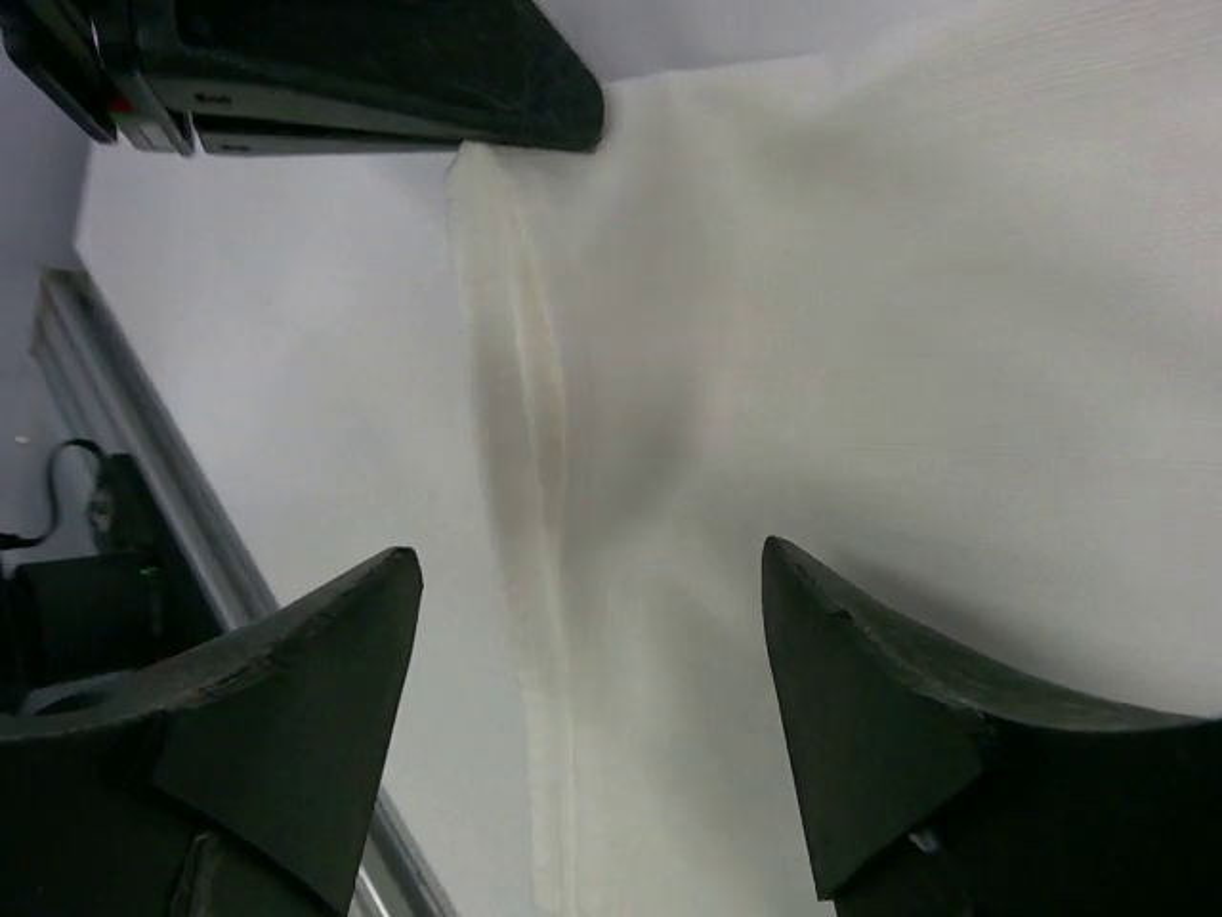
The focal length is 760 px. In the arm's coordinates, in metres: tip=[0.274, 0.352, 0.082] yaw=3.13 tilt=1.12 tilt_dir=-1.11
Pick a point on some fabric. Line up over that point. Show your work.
Fabric: pixel (875, 310)
Going straight down, the gripper lands at: (734, 550)
Offset right in the picture ≈ 0.039 m
Offset up in the picture ≈ 0.050 m
Picture right, in the arm's axes = (cos(yaw), sin(yaw)) = (cos(3.13), sin(3.13)) = (-1.000, 0.012)
Picture up, in the arm's axes = (-sin(yaw), cos(yaw)) = (-0.012, -1.000)
Move = offset right * picture right + offset up * picture up = 0.039 * (-1.000, 0.012) + 0.050 * (-0.012, -1.000) = (-0.040, -0.050) m
New position = tip + move = (0.274, 0.352) + (-0.040, -0.050) = (0.234, 0.302) m
Length of the move = sqrt((-0.040)^2 + (-0.050)^2) = 0.064 m
Lined up before the move (within 0.02 m)? 0.064 >= 0.02, so no
